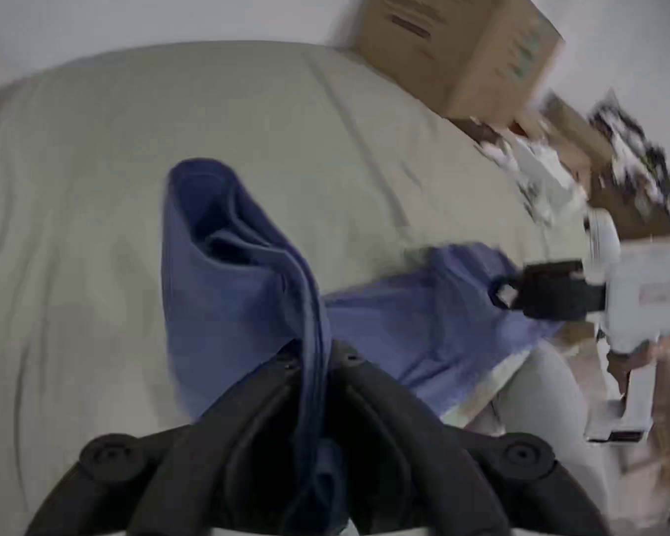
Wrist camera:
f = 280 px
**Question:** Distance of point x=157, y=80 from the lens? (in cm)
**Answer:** Approx. 47.4cm.

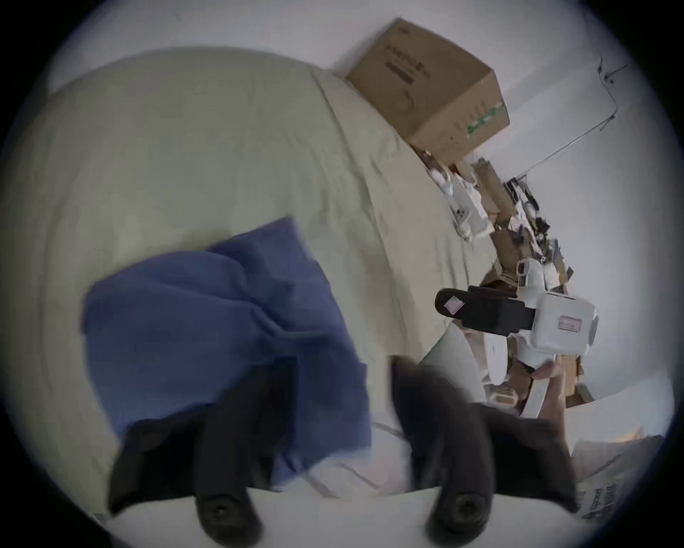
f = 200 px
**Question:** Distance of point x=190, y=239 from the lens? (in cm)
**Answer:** Approx. 16.3cm.

